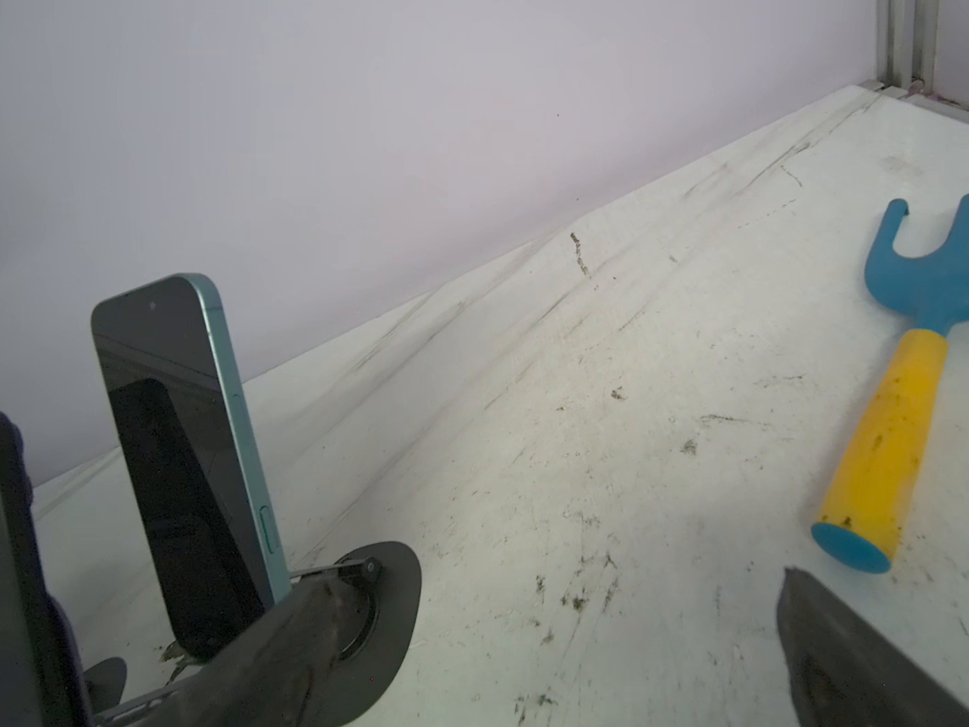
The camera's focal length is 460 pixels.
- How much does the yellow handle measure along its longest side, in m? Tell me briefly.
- I make the yellow handle about 0.103 meters.
